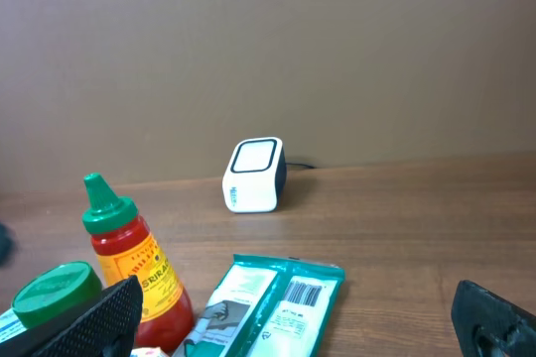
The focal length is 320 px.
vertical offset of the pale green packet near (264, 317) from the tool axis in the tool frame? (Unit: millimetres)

down by 174

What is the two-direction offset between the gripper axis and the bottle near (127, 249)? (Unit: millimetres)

left by 140 / down by 91

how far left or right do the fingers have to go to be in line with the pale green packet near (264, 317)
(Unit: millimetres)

left by 32

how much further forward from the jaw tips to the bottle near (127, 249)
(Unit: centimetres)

14

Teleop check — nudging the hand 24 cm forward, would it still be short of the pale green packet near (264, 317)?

no

